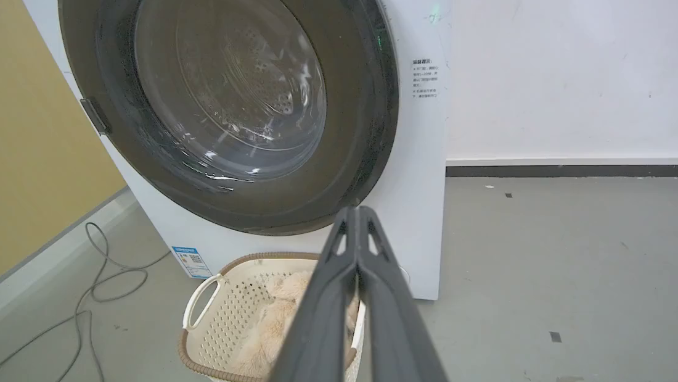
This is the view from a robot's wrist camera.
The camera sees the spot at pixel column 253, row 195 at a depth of 0.524 meters.
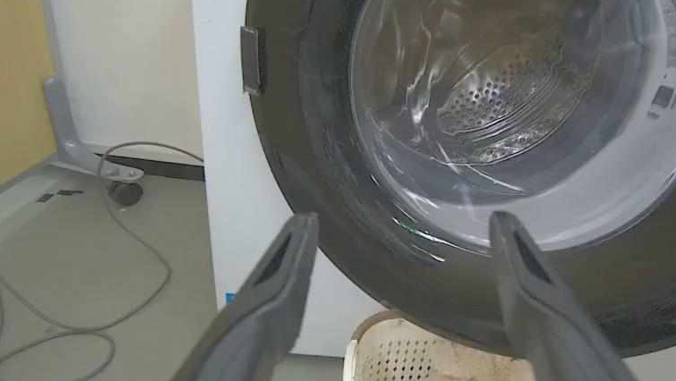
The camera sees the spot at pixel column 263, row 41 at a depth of 0.422 meters.
